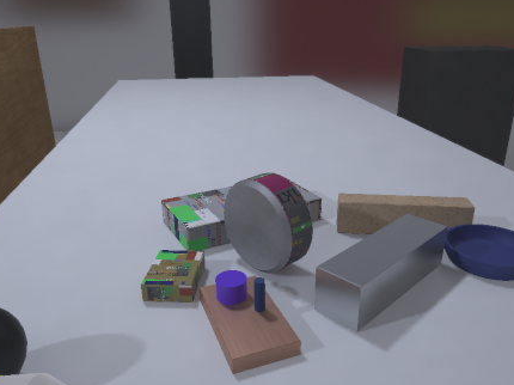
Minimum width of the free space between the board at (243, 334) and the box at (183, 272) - 0.5 cm
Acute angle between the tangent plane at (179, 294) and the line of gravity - 0°
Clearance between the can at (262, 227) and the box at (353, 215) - 8.0 cm
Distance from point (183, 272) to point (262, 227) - 7.5 cm
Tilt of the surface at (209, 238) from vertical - 0°
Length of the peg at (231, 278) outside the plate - 1.6 cm
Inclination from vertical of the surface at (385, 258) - 89°
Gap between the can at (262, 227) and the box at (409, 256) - 3.4 cm
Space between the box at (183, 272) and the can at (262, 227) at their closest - 2.7 cm
